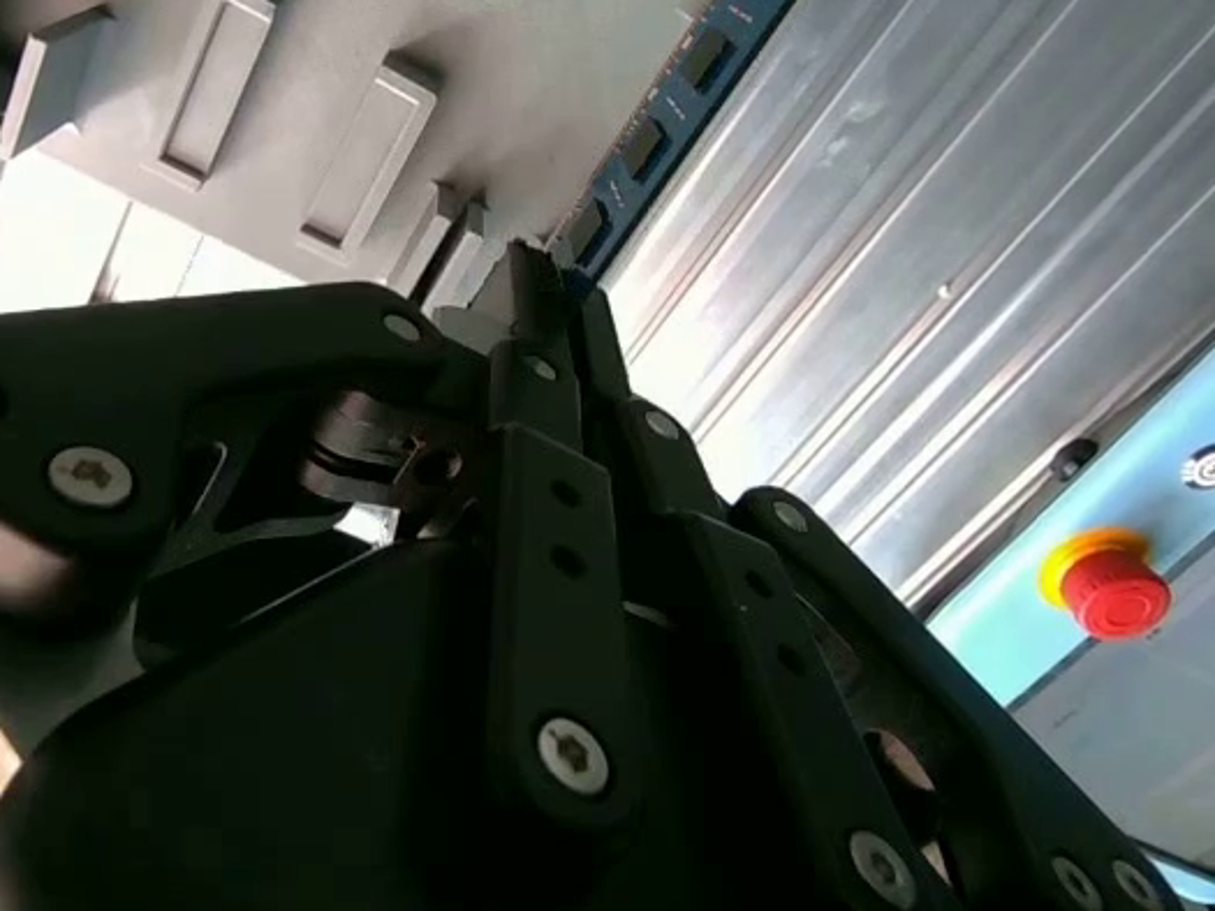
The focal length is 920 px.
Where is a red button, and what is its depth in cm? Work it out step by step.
Position in the image: (1116, 597)
Opposite edges: (1089, 555), (1144, 632)
Apparent size = √((1144 - 1089)² + (632 - 555)²) = 95 px
True size ≈ 3.0 cm
Depth = focal length · true size / apparent size = 920 · 3.0 / 95 = 29.1 cm
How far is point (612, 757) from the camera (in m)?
0.07
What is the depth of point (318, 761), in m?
0.07
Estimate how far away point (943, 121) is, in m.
0.27
